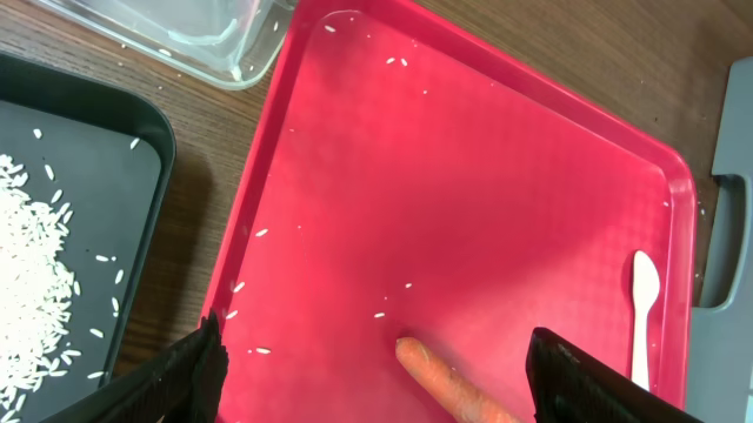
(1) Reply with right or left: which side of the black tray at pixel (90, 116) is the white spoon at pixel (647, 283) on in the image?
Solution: right
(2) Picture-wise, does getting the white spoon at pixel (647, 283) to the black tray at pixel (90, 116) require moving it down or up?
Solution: up
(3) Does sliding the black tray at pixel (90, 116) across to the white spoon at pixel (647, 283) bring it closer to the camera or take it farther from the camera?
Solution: farther
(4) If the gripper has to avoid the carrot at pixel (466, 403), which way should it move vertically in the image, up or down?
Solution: up
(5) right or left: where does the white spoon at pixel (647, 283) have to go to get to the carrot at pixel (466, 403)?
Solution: left
